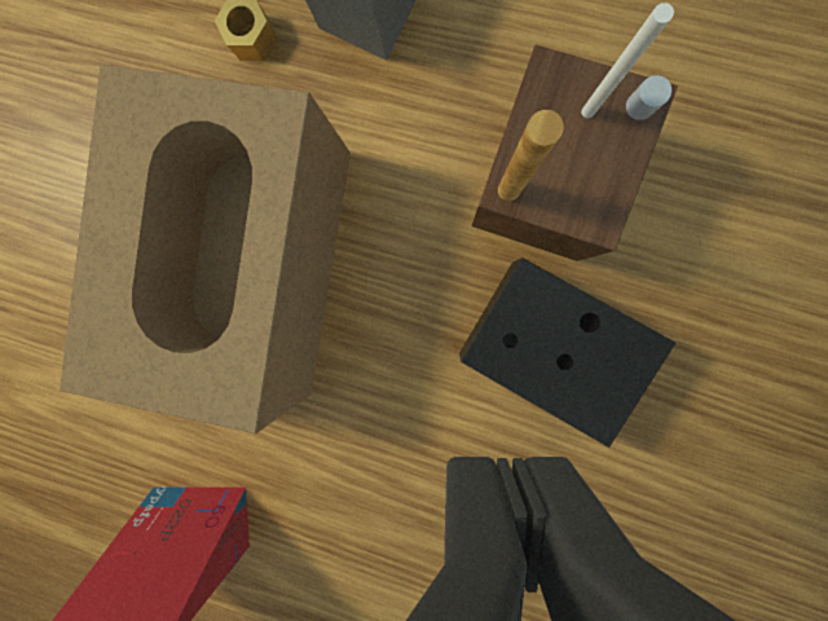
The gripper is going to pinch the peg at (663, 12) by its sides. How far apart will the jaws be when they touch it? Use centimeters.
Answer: 0.5 cm
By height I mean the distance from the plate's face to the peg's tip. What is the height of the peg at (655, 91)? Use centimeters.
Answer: 1.1 cm
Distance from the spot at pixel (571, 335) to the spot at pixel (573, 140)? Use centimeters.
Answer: 8.6 cm
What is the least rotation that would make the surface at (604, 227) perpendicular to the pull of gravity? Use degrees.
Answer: 0 degrees
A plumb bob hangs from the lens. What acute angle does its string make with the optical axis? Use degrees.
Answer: 6 degrees
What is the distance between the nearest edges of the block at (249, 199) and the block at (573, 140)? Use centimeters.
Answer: 7.5 cm
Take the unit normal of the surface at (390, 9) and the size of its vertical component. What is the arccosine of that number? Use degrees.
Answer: 90 degrees
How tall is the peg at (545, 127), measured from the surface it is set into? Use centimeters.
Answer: 5.9 cm
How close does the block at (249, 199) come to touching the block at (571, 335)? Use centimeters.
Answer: 8.1 cm
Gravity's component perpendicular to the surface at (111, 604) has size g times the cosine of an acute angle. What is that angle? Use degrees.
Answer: 64 degrees
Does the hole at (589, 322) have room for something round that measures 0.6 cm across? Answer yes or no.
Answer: yes
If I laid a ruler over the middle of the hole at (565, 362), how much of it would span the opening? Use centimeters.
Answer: 0.8 cm
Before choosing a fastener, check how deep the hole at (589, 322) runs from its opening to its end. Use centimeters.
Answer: 1.6 cm
